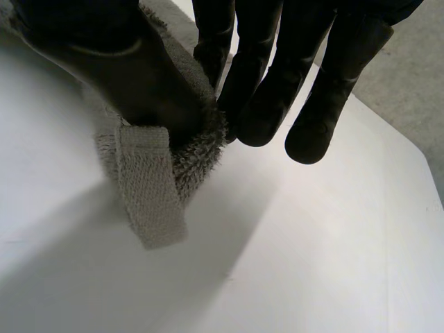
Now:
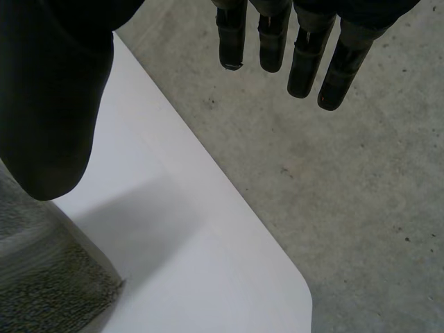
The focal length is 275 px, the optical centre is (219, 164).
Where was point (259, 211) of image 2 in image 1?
[361, 95]
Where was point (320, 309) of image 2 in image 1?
[434, 169]
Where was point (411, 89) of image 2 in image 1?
out of view
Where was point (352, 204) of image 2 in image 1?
out of view
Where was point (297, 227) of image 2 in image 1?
[400, 100]
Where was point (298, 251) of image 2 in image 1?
[404, 121]
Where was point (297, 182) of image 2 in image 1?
[395, 57]
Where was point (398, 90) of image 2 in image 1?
out of view
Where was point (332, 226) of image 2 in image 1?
[436, 88]
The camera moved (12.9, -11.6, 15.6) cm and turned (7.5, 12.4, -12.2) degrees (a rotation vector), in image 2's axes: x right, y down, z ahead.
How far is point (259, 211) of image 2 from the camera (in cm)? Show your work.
In image 1: (361, 95)
Lens distortion: small
Without the rotation = (361, 95) rotated by (-7.5, -12.4, 12.2) degrees = (297, 158)
Parallax in y = 158 - 211 = -53 px
Pixels from centre = 158 - 164 = -6 px
Depth = (focal length * move down - pixels from centre * move ahead) / parallax = (275 * (-11.6) - (-6) * 15.6) / (-53) = (-3190 - (-93.6)) / (-53) = -3096.4 / (-53) = 58.4 cm
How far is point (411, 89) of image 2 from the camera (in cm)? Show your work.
In image 1: out of view, so can't triangulate
Estimated depth: about 43.3 cm
